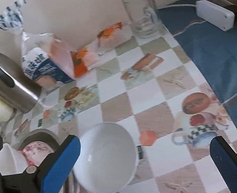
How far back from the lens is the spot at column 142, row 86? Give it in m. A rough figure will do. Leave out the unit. 0.32
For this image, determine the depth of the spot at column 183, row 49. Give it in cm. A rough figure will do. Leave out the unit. 32
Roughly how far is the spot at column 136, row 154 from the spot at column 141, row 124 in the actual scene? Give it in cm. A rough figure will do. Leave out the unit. 9
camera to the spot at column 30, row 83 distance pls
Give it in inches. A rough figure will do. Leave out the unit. 18
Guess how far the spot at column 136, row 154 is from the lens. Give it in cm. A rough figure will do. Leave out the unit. 20
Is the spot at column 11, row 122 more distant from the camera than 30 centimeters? yes
